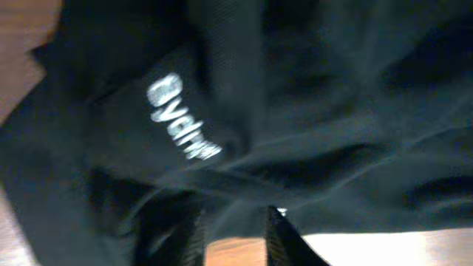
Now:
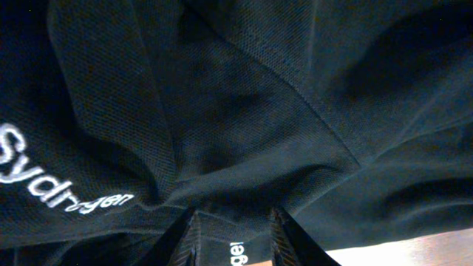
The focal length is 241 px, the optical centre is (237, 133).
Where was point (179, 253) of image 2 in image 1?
on the gripper
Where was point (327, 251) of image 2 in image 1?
[354, 235]
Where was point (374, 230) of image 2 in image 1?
[401, 218]
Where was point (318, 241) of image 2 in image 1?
[348, 225]
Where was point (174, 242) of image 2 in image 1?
on the gripper
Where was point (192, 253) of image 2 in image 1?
on the gripper
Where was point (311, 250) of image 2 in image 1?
on the gripper
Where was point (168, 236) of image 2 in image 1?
on the gripper
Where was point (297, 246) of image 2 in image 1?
on the gripper
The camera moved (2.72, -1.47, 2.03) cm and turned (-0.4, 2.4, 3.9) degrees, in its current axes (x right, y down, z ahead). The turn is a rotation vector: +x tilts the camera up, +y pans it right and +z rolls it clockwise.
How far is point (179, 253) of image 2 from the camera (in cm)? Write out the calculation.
Same point in image 1: it moves with the camera, so can't triangulate
Depth by eye ~ 6.5 cm
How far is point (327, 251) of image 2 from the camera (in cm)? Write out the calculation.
Same point in image 1: (354, 235)
Lens distortion: small
With the camera's turn undone = (354, 235) rotated by (0.4, -2.4, -3.9) degrees = (348, 223)
Shift in y = 223 - 251 = -28 px
Pixels from centre = 223 - 133 = 90 px
Depth = (focal length * move down - pixels from centre * move ahead) / shift = (241 * (-1.47) - 90 * 2.03) / (-28) = (-354.27 - 182.7) / (-28) = -536.97 / (-28) = 19.2 cm
